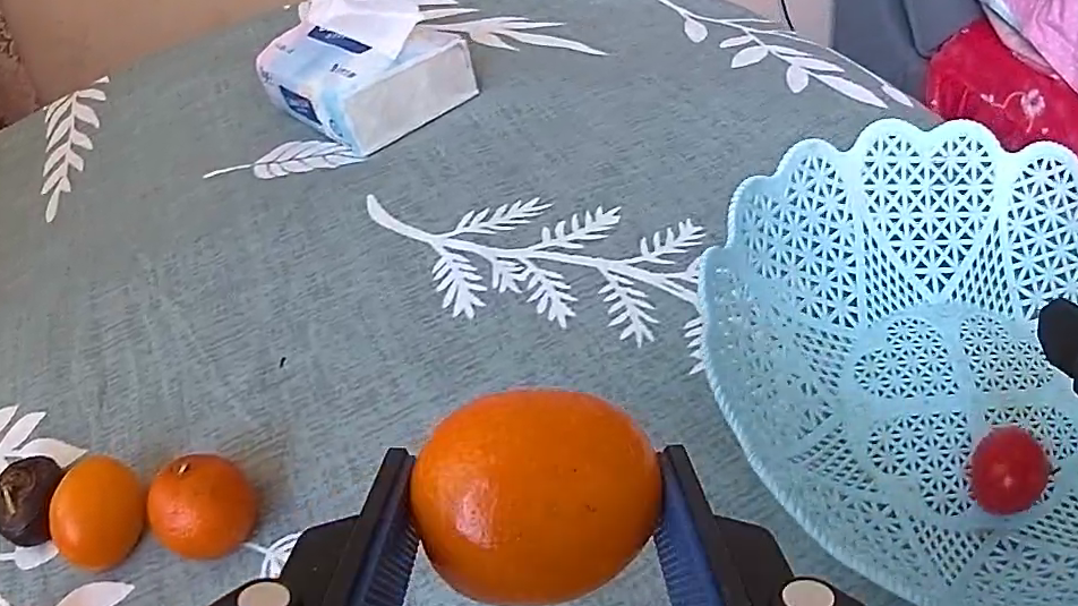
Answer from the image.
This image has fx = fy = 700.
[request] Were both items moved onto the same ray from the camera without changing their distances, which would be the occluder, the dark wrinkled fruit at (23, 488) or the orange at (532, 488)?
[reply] the orange
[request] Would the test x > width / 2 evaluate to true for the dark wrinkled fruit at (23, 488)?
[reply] no
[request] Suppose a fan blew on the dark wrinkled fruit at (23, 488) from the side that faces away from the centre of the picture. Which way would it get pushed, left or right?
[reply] right
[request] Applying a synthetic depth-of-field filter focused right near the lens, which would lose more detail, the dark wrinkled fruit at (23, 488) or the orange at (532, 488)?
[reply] the dark wrinkled fruit
